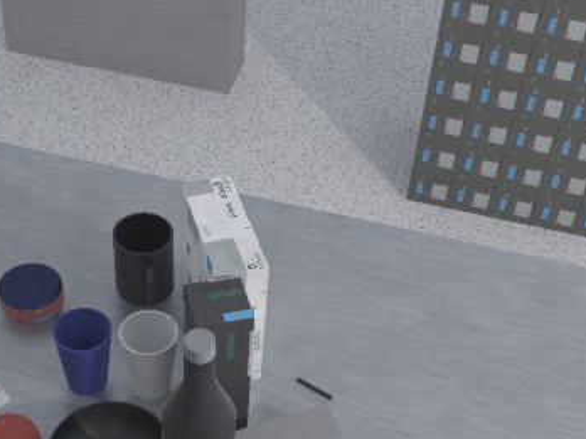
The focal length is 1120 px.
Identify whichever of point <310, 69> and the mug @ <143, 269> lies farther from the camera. Farther: point <310, 69>
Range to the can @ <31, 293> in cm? Estimated at 143 cm.
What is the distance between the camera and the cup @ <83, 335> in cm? I'd estimate 136 cm.
